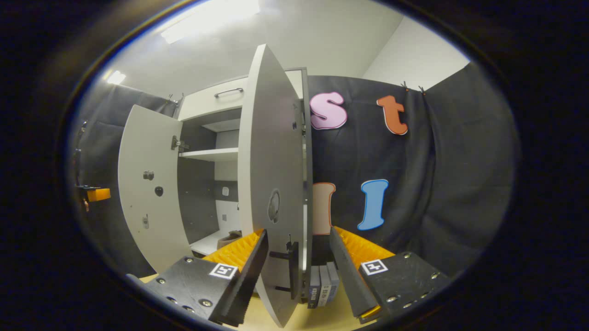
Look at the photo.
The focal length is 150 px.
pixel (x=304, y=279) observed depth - 0.360 meters.
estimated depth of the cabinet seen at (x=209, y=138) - 0.653 meters.
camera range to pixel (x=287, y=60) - 1.469 meters.
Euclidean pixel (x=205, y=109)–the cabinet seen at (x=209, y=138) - 0.270 meters.
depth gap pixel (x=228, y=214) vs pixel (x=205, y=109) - 0.278 meters.
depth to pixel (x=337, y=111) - 0.676 meters.
